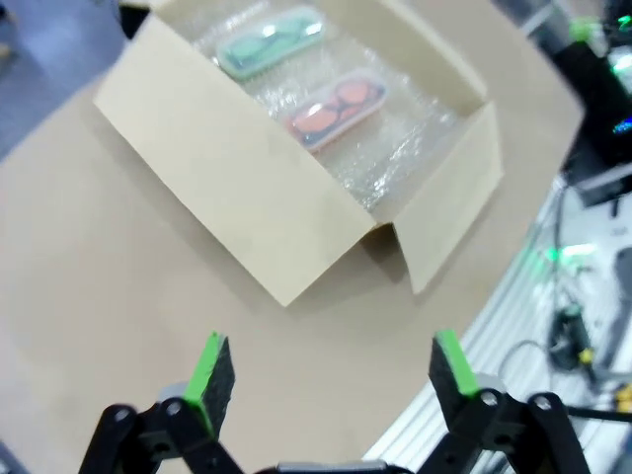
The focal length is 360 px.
Seen from the camera, the point at (293, 236) lies at a depth of 34.9 cm.
The distance from the camera to the point at (461, 207) is 41.4 cm.
From the viewpoint of this photo, the point at (177, 203) is 38.6 cm away.
Between the point at (352, 424) and the point at (386, 114), the greater distance from the camera belongs to the point at (386, 114).
Seen from the camera, the point at (321, 414) lies at a depth of 38.7 cm.
From the viewpoint of this photo, the point at (236, 54) is 40.4 cm away.
